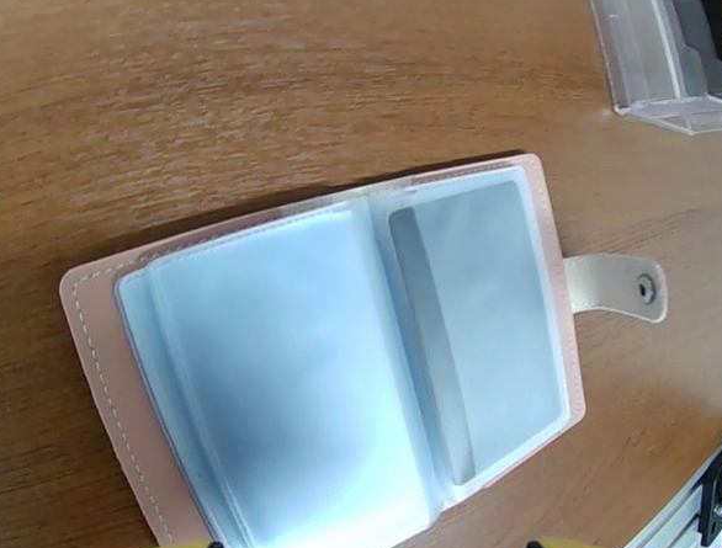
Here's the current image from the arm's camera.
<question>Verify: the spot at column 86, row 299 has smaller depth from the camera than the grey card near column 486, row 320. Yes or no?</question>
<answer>Yes.</answer>
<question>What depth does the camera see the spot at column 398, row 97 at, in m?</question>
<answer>0.151</answer>
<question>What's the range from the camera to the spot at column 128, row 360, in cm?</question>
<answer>10.8</answer>
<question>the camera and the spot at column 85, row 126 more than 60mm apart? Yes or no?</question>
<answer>Yes.</answer>
